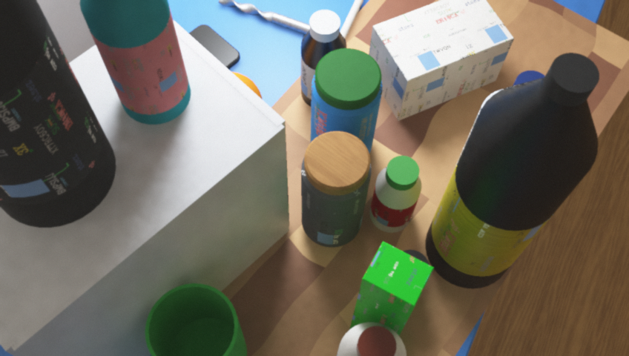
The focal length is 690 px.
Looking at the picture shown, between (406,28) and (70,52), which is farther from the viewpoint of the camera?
(70,52)

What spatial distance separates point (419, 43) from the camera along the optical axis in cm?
72.6

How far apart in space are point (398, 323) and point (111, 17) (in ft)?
1.050

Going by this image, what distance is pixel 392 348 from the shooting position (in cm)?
53.3

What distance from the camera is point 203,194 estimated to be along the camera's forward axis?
503mm

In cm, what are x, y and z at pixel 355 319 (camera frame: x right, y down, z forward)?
(3.6, 12.5, 61.5)

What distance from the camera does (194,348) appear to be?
0.658 meters

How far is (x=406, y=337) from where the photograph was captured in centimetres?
67.1

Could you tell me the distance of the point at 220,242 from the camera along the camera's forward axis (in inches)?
23.38

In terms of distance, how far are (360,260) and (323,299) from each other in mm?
56

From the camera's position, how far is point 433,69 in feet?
2.335

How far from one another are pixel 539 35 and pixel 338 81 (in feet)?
1.067

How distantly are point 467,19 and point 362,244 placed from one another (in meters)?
0.264

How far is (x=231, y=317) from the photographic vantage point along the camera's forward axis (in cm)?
61.7

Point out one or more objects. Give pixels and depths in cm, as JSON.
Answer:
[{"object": "bottle", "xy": [515, 173], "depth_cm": 48.3}, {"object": "box", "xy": [390, 288], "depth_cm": 51.4}, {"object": "jar", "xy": [346, 95], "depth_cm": 63.3}]

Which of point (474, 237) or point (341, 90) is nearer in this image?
point (474, 237)

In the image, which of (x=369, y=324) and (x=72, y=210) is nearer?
(x=72, y=210)

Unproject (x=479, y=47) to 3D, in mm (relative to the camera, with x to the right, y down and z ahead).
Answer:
(172, -136, 725)
